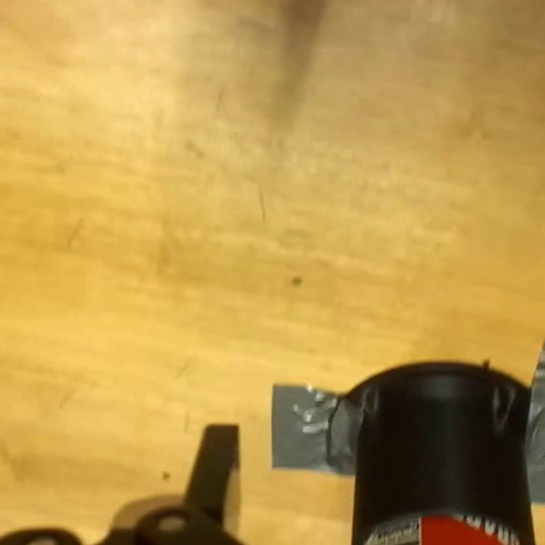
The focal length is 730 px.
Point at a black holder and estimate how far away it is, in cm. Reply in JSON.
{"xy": [441, 457], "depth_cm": 30.7}
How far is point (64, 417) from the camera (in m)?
0.386
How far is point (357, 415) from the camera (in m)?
0.349
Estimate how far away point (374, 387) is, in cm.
33.6
